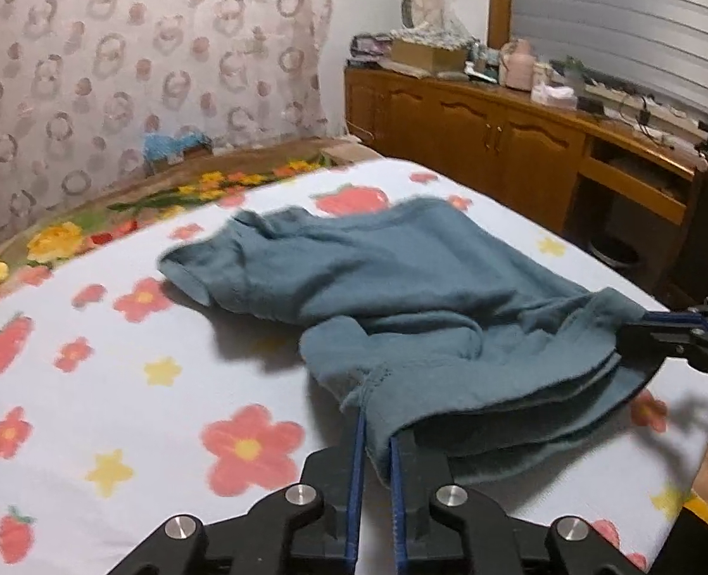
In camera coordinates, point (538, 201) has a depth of 134.4cm.
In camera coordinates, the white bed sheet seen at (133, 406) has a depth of 20.4cm.
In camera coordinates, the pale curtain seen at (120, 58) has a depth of 139.1cm.
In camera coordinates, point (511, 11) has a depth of 150.1cm.
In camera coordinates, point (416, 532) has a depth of 6.6cm.
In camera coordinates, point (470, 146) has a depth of 153.4cm.
